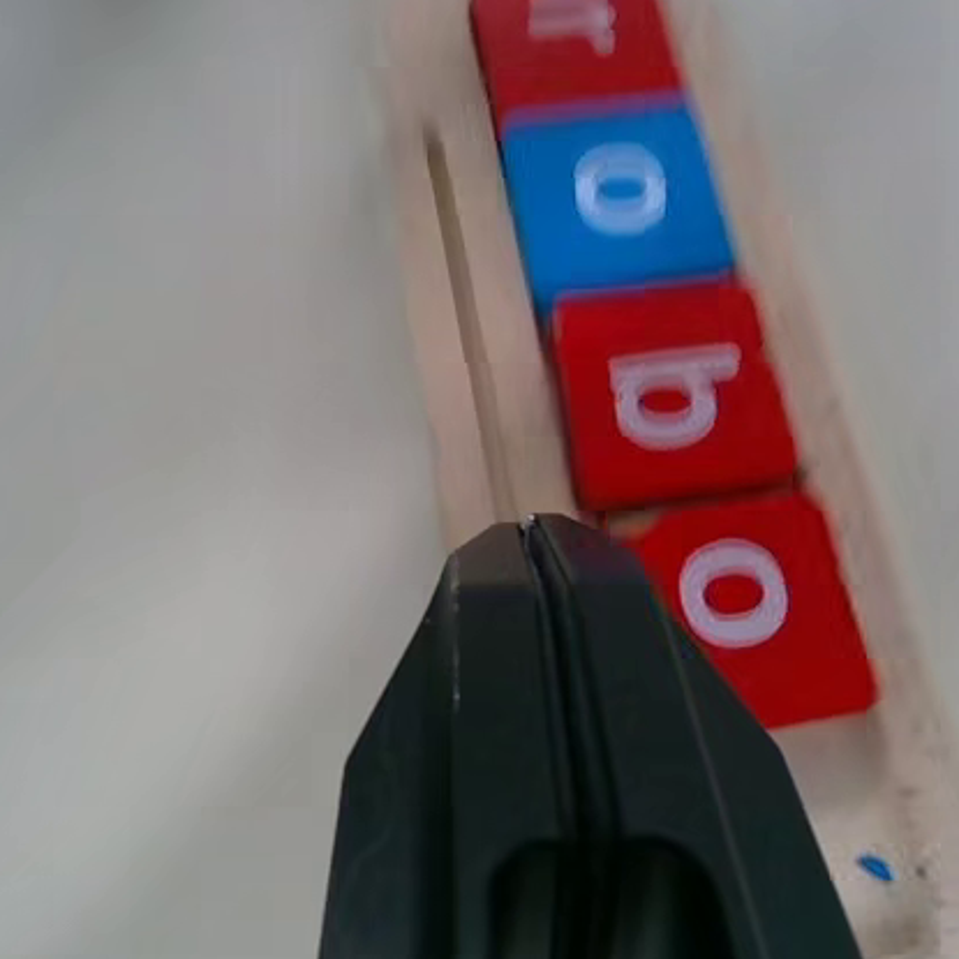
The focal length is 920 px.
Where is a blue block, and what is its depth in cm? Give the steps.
Position in the image: (613, 195)
Endpoints: (516, 223), (707, 176)
Span in pixels = √((707 - 516)² + (223 - 176)²) = 197 px
Actual span ≈ 2.8 cm
Depth = focal length × actual span / span in pixels = 920 × 2.8 / 197 = 13.1 cm
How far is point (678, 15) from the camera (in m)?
0.150
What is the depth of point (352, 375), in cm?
13.5
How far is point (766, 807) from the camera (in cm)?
5.9
